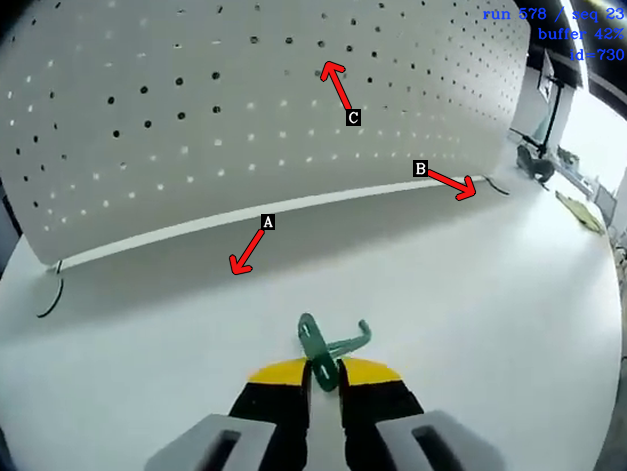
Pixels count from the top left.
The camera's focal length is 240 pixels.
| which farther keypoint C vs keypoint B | Keypoint B |
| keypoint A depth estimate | 16.9 cm |
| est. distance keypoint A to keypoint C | 17.6 cm |
